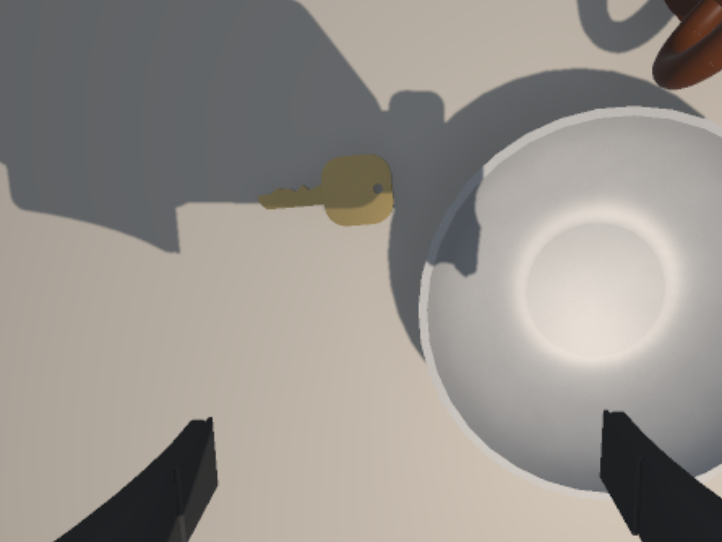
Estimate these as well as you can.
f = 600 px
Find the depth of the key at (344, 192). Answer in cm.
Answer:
Approx. 23.8 cm
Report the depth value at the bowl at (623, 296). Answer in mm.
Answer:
Approx. 230 mm
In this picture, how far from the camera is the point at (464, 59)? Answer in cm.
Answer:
Approx. 22.5 cm
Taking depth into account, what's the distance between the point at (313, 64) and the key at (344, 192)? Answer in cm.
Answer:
Approx. 5.1 cm
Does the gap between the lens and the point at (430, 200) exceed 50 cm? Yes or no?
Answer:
No
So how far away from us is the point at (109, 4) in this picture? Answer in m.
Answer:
Approx. 0.241 m
